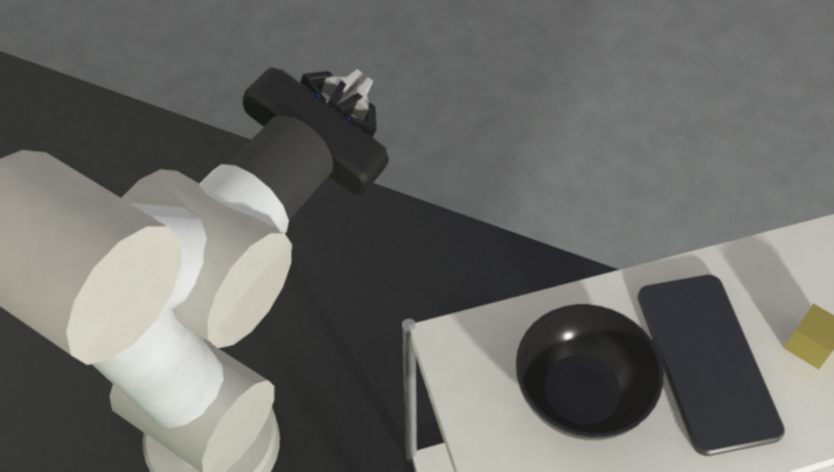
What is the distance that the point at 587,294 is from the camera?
0.813 metres

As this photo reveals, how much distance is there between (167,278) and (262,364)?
42.6cm

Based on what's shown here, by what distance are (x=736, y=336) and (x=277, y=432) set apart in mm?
484

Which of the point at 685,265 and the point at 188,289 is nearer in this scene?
the point at 188,289

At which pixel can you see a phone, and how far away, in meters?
(709,366), 0.768 meters

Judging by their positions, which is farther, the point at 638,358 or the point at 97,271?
the point at 638,358

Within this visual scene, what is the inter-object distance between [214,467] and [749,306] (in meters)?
0.497

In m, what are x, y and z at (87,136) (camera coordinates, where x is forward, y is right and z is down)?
(1.279, -0.423, -0.128)

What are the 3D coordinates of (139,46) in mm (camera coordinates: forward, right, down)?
(2644, -736, -502)

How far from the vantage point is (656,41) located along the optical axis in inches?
104.33

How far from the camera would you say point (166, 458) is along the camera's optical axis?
100.2cm

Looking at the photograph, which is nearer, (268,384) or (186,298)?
(186,298)

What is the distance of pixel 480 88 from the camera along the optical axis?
256.1 centimetres

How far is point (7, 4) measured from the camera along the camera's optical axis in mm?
2734

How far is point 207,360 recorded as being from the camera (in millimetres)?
856

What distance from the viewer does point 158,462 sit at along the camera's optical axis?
1.000 m

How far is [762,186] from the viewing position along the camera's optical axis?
2.386 meters

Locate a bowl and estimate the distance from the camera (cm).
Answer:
[589, 372], 77.0 cm

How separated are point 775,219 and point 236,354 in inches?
63.59
